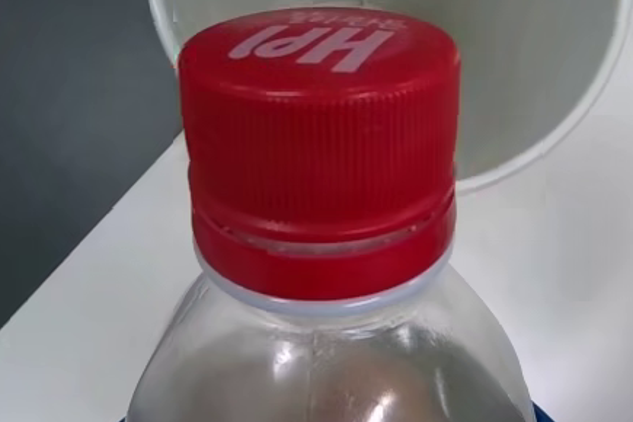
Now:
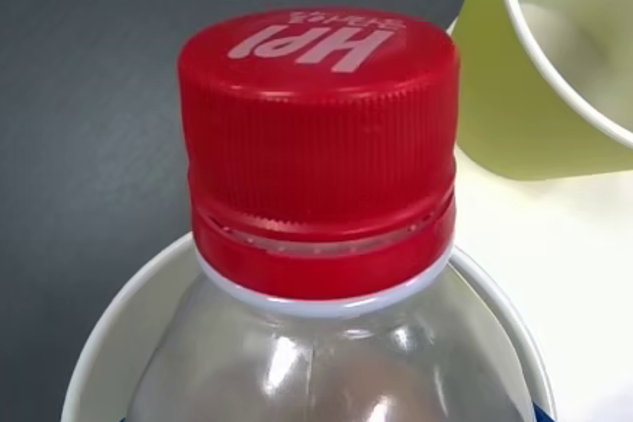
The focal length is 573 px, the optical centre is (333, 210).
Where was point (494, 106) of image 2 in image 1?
out of view
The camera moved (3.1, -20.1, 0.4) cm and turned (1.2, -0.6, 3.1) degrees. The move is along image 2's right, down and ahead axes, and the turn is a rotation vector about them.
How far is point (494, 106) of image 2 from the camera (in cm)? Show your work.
Same point in image 1: out of view, so can't triangulate
Estimated depth ≈ 34.7 cm
